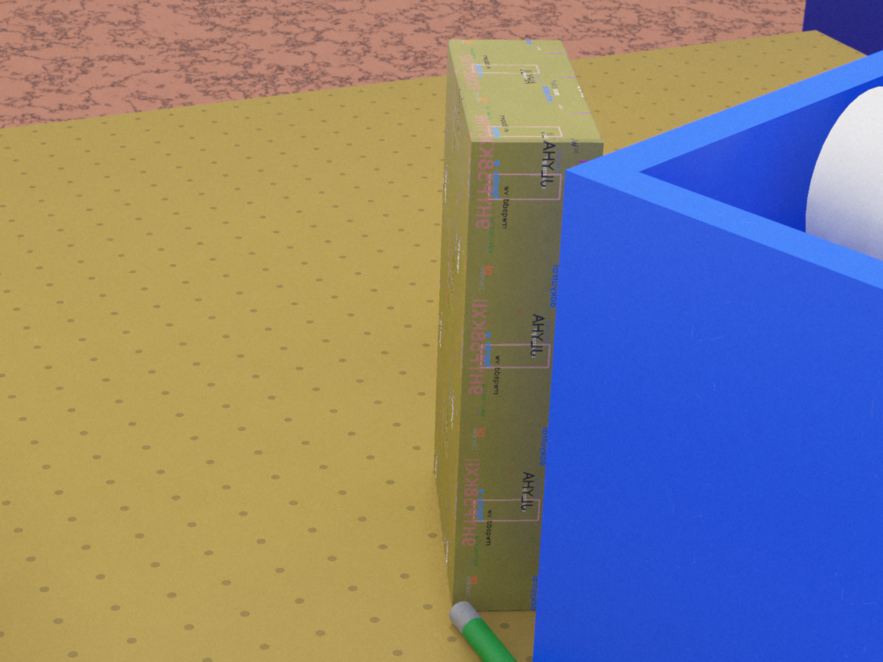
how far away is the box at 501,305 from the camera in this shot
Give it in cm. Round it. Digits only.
54
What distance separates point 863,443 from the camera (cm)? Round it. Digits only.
43
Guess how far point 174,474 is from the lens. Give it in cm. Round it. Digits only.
66
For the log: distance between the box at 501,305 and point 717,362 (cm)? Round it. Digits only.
9
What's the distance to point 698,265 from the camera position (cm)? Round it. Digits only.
45
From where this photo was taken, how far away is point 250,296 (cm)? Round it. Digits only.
79
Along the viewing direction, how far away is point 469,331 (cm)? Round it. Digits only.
54
